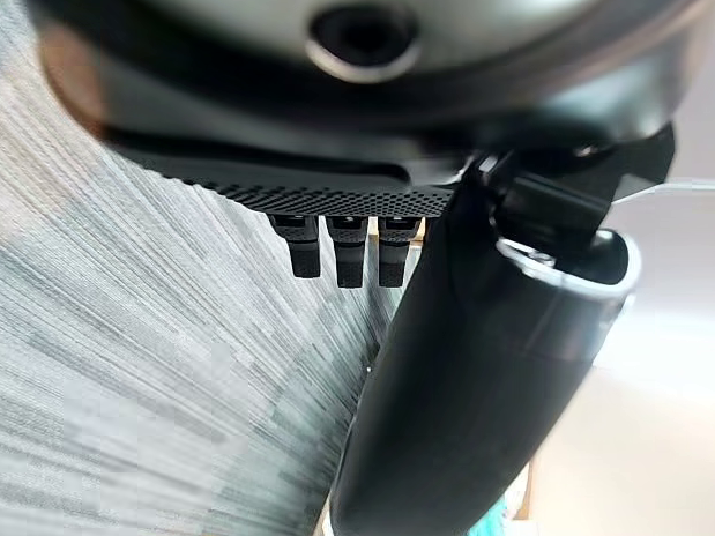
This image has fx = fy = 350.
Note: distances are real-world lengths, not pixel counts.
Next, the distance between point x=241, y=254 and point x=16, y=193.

39.3 centimeters.

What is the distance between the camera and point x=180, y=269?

69.4 centimeters.

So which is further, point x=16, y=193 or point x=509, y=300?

Point x=16, y=193.

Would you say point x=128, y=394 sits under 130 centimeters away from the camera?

Yes.

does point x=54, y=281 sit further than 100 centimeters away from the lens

No.

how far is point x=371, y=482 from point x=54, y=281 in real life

63.5 centimeters.

